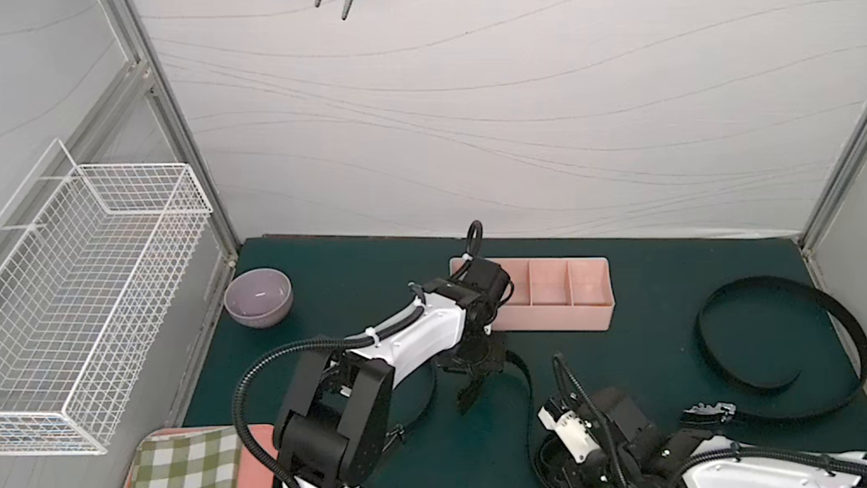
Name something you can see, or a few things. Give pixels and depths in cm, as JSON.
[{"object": "purple bowl", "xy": [258, 296], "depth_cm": 110.2}, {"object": "white wire basket", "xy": [43, 339], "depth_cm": 69.4}, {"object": "black belt right side", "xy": [715, 412], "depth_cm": 95.6}]
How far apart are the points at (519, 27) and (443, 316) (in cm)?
49.5
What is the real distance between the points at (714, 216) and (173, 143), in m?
1.02
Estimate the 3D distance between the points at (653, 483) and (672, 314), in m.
0.54
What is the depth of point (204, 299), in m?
1.19
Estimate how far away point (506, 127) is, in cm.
107.2
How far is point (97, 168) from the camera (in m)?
0.78
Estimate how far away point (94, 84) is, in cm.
85.6
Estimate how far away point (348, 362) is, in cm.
60.6
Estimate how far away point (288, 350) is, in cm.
53.9
